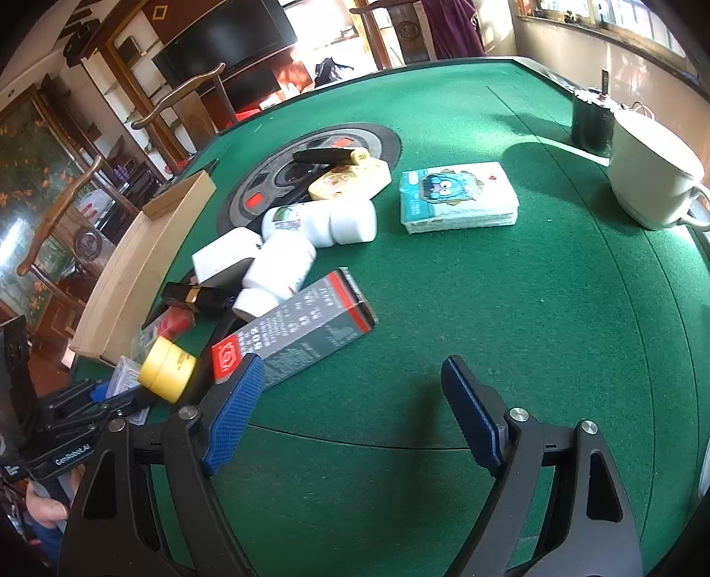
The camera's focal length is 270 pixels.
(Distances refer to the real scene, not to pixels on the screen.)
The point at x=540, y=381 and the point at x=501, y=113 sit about 29.9 cm from each other.
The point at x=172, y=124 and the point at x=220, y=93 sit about 195.0 cm from each other.
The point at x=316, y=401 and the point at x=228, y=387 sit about 6.2 cm from each other.
